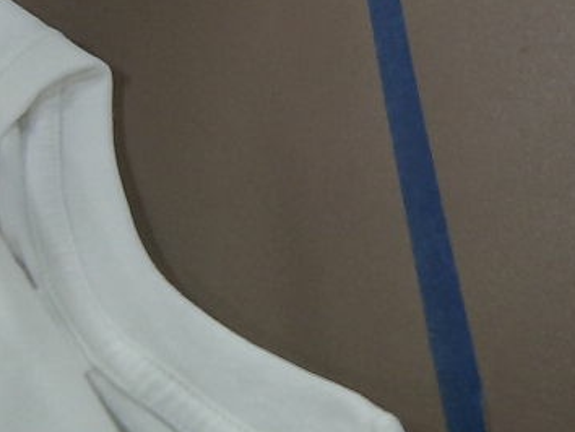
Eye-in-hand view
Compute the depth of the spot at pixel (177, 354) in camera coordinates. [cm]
~19.8 cm

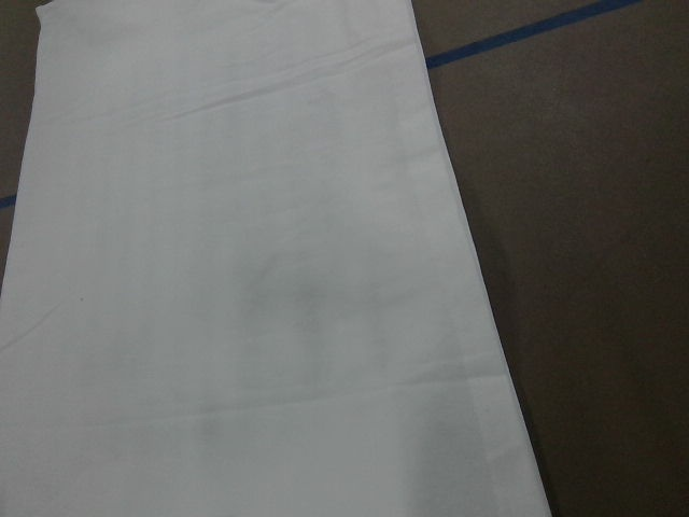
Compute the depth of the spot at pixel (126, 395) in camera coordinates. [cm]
~32.3 cm

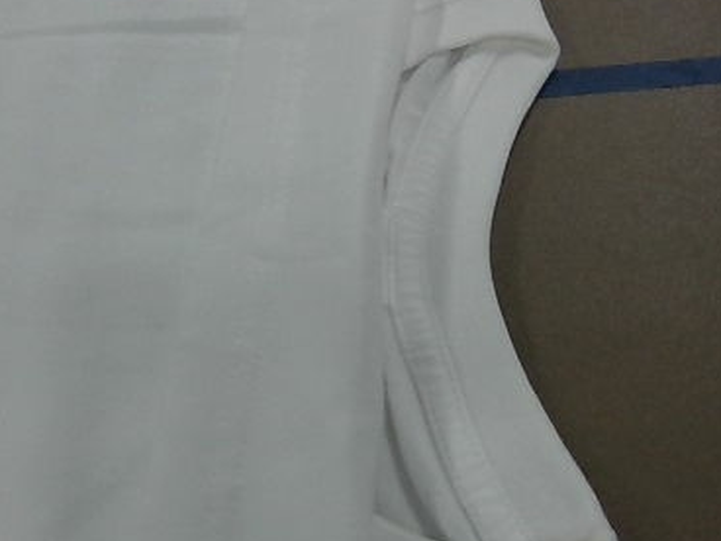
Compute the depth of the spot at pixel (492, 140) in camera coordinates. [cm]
~25.6 cm

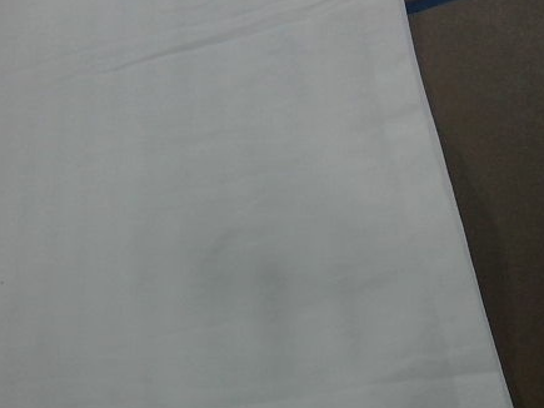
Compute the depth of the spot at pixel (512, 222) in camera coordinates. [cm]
~27.4 cm

